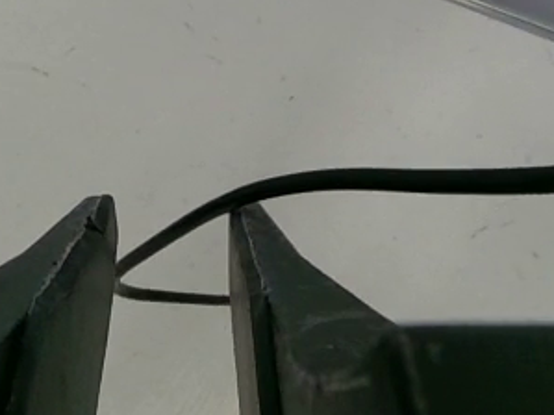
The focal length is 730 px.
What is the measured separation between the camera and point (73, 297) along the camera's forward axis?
10.5 cm

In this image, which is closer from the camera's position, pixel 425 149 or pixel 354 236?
pixel 354 236

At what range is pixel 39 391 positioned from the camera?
0.086 metres

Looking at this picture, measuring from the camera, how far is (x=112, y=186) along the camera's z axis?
1.542 ft

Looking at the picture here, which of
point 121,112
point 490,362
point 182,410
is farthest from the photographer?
point 121,112

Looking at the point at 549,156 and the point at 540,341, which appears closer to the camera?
the point at 540,341

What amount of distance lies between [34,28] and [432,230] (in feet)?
1.103

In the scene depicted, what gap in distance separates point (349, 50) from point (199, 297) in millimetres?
259

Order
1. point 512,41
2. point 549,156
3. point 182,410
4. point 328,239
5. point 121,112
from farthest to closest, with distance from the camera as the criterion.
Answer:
1. point 512,41
2. point 549,156
3. point 121,112
4. point 328,239
5. point 182,410

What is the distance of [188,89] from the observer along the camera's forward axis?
53.4cm

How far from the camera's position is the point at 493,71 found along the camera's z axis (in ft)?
1.964

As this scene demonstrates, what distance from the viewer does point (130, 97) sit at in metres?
0.521

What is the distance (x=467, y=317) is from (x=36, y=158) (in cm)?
29.0

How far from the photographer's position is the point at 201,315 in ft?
1.394

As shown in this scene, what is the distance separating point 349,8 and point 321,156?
17.6 centimetres

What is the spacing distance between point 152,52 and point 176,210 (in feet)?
0.503

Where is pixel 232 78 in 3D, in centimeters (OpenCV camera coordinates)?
(-3.4, -9.8, 54.8)

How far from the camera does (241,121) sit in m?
0.523

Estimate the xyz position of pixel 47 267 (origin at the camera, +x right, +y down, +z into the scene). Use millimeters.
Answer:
(-32, 8, 100)

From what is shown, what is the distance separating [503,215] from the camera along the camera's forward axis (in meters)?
0.506

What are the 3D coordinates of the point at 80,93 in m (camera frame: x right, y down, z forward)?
(-0.143, -0.083, 0.515)

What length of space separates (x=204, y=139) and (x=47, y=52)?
0.147 meters

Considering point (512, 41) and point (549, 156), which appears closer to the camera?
point (549, 156)
